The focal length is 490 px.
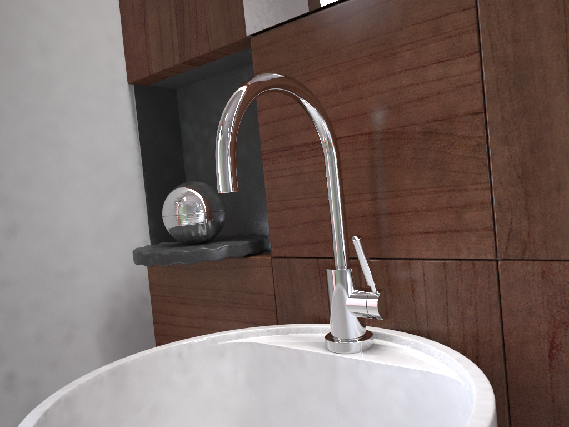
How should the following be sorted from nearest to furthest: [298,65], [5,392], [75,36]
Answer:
1. [298,65]
2. [5,392]
3. [75,36]

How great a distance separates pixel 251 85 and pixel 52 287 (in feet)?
1.72

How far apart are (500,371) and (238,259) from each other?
15.6 inches

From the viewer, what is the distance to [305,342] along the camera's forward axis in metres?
0.61

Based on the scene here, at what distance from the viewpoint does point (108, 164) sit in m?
0.87

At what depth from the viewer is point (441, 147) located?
0.54m

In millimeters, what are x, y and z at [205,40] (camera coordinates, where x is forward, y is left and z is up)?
(763, 122, 267)

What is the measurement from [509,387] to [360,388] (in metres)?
0.15

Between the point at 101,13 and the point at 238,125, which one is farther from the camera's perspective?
the point at 101,13

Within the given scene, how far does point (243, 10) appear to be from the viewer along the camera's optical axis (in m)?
0.71

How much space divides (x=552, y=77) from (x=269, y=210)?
0.39m

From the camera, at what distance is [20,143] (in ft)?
2.49

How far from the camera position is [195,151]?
98 centimetres

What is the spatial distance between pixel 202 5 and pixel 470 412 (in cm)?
66

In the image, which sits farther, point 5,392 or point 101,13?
point 101,13

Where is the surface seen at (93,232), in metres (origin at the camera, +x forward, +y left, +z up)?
(0.84, 0.33, -0.03)

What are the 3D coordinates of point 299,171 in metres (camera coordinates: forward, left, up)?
(0.67, -0.02, 0.06)

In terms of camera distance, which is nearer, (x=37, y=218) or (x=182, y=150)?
(x=37, y=218)

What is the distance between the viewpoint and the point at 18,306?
745mm

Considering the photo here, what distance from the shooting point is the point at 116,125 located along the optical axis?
89cm

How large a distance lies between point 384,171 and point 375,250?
0.10m

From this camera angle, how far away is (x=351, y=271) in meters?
0.56

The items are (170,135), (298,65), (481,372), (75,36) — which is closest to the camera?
(481,372)
